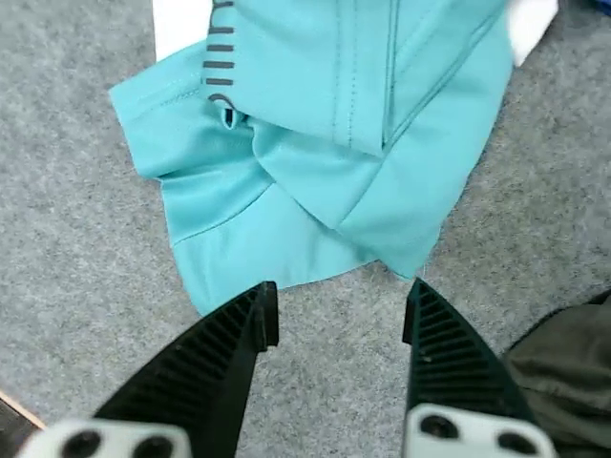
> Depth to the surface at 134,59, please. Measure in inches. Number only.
8.0
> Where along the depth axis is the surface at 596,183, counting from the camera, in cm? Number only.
20.2
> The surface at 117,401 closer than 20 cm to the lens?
Yes
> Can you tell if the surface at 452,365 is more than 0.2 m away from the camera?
No
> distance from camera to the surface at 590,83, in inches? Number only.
7.4
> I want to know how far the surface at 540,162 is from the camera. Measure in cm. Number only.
19.8
